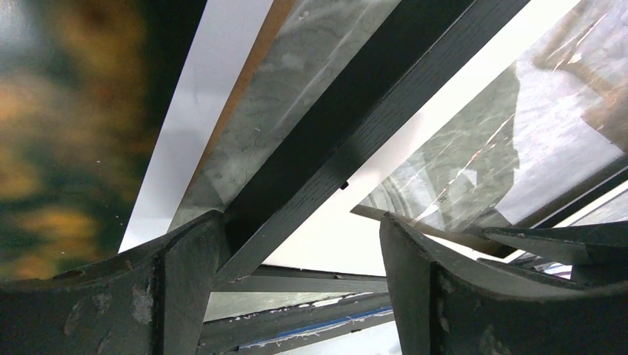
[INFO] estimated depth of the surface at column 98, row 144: 10.6cm
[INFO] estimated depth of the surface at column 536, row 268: 55.1cm
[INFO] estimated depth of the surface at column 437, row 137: 17.6cm
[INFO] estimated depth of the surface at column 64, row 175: 11.0cm
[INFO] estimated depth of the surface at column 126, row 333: 7.2cm
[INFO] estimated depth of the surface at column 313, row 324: 34.3cm
